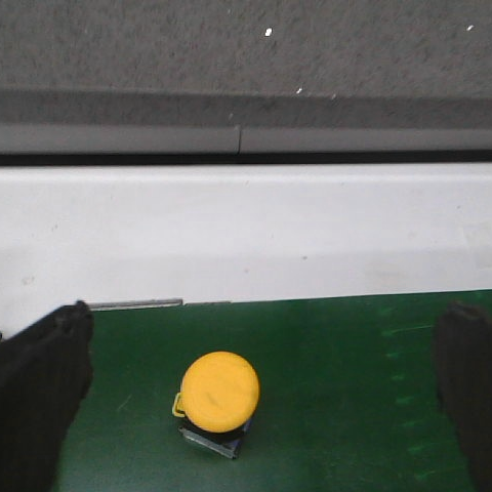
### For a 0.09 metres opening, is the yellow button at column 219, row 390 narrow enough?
Yes

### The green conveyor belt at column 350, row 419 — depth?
0.312 metres.

